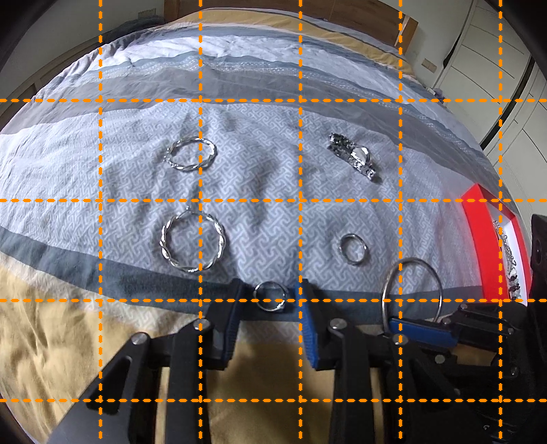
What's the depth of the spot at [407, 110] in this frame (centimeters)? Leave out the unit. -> 33.3
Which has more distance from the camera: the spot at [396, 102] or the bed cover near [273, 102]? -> spot at [396, 102]
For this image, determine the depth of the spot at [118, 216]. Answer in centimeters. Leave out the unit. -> 11.2
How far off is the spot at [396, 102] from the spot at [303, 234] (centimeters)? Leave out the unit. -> 44.1
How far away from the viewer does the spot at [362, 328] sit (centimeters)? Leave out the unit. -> 10.7
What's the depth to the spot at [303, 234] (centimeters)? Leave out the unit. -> 12.9
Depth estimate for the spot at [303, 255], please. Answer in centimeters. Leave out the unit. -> 12.2
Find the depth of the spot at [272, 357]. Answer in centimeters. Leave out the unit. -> 9.3
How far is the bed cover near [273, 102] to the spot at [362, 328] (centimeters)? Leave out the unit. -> 23.3
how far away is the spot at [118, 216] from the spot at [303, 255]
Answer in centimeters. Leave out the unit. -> 12.3
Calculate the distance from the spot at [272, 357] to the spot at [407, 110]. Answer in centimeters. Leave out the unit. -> 50.4
